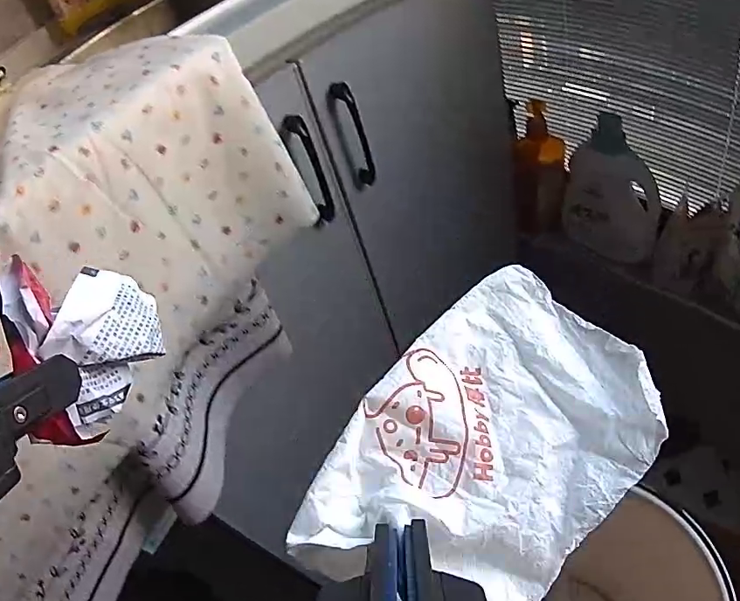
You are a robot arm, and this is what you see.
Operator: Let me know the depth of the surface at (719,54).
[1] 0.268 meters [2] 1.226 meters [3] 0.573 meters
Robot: 3
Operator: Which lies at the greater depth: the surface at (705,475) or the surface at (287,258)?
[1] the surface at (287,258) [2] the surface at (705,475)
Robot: 2
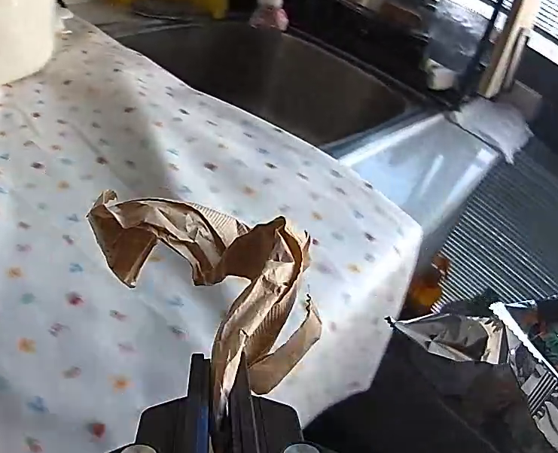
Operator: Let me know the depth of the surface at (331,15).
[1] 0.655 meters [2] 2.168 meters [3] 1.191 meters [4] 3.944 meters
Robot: 1
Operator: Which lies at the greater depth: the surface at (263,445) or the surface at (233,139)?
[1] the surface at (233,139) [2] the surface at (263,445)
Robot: 1
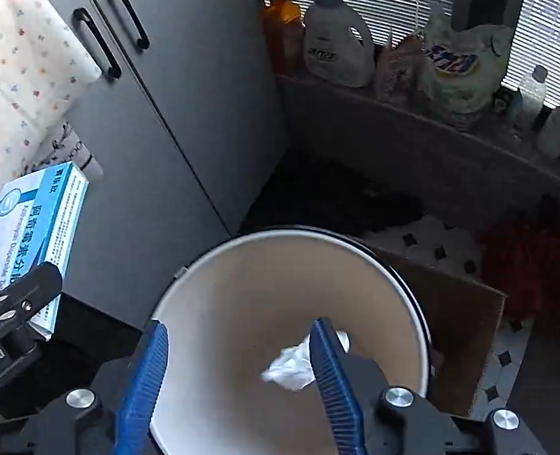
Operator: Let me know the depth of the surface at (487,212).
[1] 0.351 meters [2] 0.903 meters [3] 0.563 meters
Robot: 2
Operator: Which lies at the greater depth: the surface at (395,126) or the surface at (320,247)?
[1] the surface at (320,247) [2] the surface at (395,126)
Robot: 2
